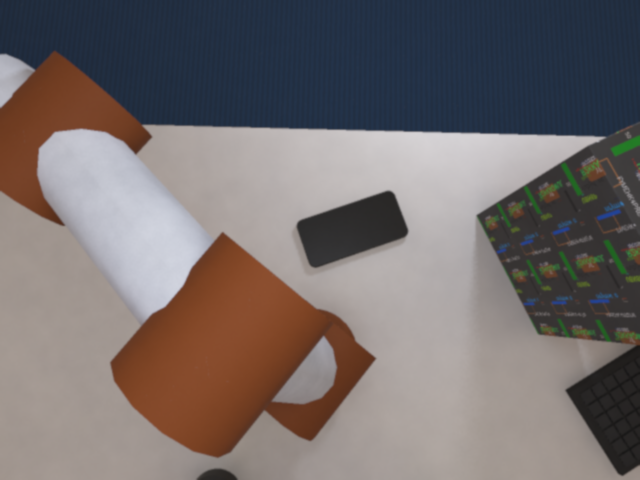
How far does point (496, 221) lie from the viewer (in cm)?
64.1

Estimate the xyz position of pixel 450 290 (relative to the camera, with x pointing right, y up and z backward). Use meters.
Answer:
(0.195, -0.075, -0.682)

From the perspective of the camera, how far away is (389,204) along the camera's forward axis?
69.4 cm

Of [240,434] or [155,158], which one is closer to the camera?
[240,434]

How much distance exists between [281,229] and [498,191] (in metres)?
0.34

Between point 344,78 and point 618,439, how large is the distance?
3.996ft

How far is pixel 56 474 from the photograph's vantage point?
0.64m

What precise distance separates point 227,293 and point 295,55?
1396 mm

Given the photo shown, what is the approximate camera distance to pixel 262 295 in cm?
25.7

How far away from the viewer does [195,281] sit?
0.885 feet

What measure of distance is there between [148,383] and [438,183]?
22.04 inches

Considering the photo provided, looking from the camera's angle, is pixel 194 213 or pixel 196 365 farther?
pixel 194 213

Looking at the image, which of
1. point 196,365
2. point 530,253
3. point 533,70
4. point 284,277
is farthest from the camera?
point 533,70

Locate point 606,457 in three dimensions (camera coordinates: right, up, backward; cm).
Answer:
(40.4, -30.7, -64.5)

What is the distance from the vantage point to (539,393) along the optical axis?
65.8 cm

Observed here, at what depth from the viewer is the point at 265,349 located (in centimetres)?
25.9

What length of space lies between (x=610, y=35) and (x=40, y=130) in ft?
5.76

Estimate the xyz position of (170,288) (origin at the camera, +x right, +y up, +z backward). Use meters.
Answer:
(-0.091, -0.030, -0.278)

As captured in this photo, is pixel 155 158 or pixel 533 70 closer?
pixel 155 158

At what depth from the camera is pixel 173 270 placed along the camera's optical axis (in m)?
0.28

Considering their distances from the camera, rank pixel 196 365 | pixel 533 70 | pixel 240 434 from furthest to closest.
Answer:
pixel 533 70, pixel 240 434, pixel 196 365

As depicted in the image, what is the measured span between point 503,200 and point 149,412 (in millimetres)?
503

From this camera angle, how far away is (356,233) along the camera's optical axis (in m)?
0.69
